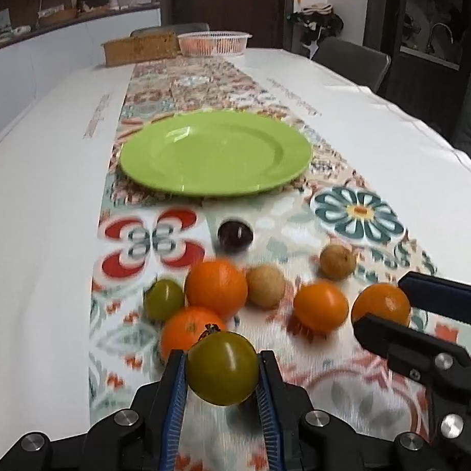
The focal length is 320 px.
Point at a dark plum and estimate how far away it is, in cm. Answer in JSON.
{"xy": [235, 235], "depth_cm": 23.4}
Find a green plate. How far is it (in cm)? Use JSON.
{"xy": [216, 153], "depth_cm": 35.2}
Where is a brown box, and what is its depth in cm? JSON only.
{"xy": [138, 47], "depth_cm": 84.1}
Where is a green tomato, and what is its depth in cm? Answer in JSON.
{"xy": [223, 374], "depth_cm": 10.7}
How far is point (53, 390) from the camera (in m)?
0.172
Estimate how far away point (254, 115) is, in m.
0.397
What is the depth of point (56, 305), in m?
0.216
